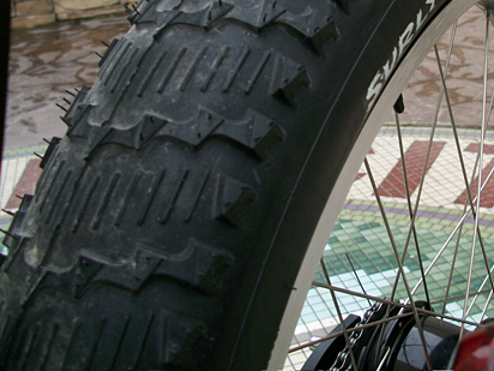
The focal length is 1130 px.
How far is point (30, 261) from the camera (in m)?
0.52
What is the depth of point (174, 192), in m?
0.51
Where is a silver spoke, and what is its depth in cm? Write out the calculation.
Pixel: (479, 192)
Edge pixels: (459, 339), (486, 10)
Apparent span = √((486 − 459)² + (339 − 10)²) = 330 px
Real span ≈ 19.7 cm
Distance = focal length × real span / apparent span = 1130 × 19.7 / 330 = 67.5 cm
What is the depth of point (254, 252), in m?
0.51
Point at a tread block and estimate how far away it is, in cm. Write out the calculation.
Pixel: (188, 131)
Edge pixels: (73, 131), (282, 131)
Apparent span = 282 − 73 = 209 px
Real span ≈ 9.5 cm
Distance = focal length × real span / apparent span = 1130 × 9.5 / 209 = 51.4 cm
